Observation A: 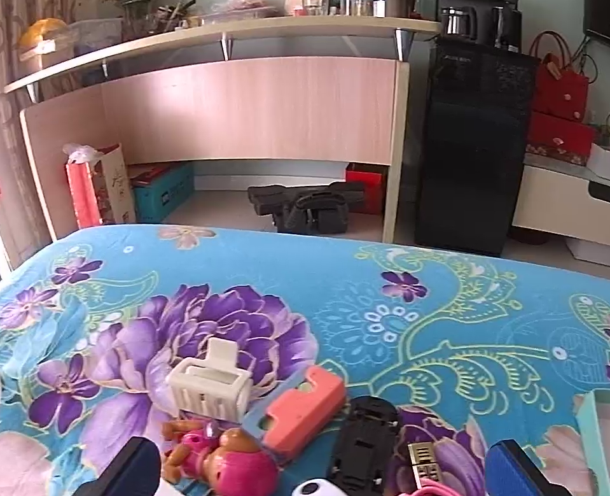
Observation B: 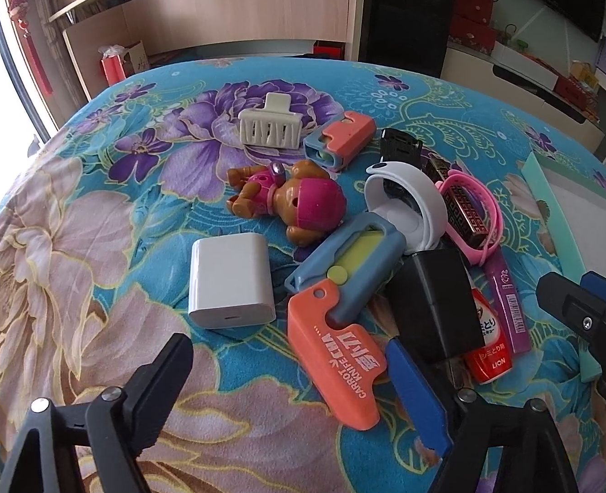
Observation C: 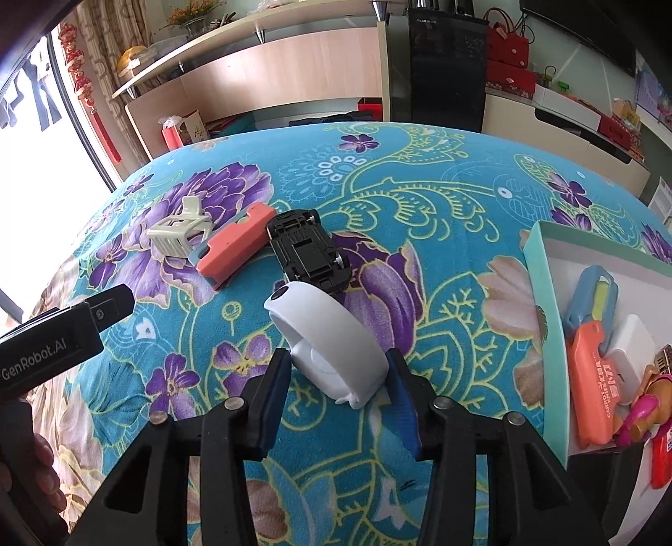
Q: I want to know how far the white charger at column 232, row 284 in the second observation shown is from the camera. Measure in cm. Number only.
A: 12.7
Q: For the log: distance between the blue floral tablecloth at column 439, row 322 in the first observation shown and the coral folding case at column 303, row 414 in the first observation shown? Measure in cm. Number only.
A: 15.4
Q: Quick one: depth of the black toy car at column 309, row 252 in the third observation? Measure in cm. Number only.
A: 14.4
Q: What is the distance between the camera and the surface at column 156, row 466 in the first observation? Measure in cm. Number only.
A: 9.4
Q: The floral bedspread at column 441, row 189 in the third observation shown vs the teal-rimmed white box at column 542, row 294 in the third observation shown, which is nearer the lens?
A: teal-rimmed white box
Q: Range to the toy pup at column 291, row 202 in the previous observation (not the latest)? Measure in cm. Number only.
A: 15.2
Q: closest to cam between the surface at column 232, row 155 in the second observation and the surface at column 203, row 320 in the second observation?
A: surface at column 203, row 320 in the second observation
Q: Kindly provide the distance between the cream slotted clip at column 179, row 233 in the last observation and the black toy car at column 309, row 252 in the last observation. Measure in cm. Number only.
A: 10.6
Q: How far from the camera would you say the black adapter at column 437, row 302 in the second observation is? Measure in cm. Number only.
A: 11.1
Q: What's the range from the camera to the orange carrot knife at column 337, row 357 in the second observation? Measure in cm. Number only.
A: 11.2
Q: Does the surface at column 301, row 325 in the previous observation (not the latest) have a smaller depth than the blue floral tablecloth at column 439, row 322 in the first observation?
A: yes
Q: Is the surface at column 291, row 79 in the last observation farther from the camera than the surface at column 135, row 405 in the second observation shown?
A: yes
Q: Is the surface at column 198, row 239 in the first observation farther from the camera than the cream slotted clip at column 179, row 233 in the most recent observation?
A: yes
